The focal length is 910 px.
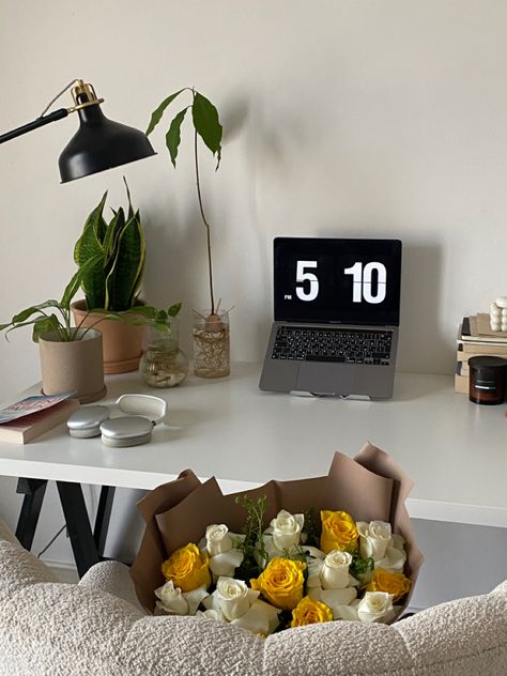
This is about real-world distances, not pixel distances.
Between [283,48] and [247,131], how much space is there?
7.7 inches

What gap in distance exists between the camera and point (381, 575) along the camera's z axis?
931mm

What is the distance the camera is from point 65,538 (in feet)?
8.32

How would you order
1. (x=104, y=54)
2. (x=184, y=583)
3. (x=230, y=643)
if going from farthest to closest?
1. (x=104, y=54)
2. (x=184, y=583)
3. (x=230, y=643)

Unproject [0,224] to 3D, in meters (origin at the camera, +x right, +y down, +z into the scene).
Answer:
(-0.64, -0.29, 2.31)

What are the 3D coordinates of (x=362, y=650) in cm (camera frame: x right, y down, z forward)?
(8, 24, 69)

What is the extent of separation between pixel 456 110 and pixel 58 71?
936mm

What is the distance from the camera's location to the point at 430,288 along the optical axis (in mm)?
2053

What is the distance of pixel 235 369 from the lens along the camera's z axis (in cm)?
215

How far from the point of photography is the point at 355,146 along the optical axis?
2.02m

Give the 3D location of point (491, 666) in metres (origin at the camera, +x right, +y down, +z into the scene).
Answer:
(0.19, 0.26, 0.71)

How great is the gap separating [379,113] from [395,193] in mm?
175

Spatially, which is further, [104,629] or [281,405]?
[281,405]

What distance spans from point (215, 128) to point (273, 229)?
275 mm

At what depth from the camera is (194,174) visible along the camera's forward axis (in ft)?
7.01

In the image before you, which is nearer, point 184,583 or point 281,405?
point 184,583

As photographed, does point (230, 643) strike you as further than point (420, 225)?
No

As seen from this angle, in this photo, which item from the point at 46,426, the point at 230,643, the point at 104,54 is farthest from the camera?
the point at 104,54

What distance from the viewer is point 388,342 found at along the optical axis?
1983 millimetres

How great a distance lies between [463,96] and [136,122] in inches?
29.5

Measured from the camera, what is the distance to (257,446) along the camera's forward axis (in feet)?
5.50

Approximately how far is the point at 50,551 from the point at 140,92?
4.21 feet

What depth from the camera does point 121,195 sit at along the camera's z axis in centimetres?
220
